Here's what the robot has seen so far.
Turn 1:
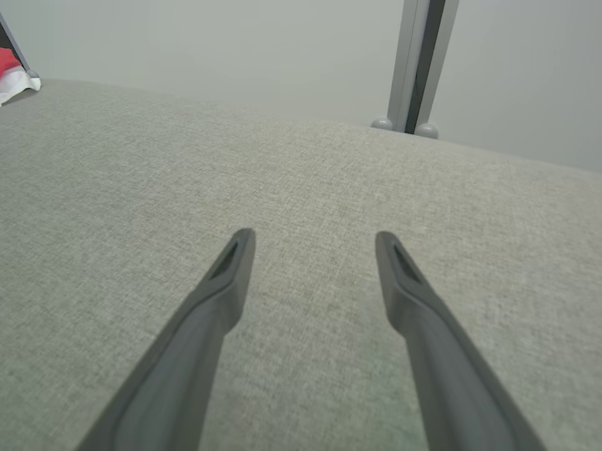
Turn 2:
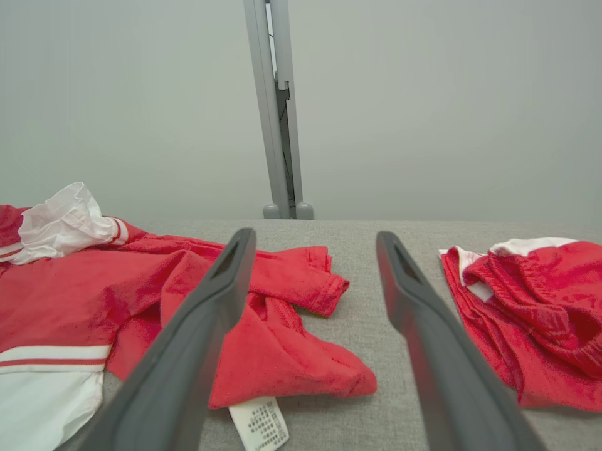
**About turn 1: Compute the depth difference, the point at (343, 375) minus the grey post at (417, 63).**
approximately -362 mm

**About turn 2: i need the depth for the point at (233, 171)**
approximately 676 mm

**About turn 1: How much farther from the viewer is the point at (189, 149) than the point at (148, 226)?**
approximately 63 mm

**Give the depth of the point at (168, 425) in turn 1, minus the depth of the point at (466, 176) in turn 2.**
-555 mm

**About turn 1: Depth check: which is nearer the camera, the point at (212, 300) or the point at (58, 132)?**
the point at (212, 300)

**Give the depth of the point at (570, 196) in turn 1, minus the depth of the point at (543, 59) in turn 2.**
-309 mm

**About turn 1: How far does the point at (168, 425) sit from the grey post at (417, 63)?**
approximately 542 mm

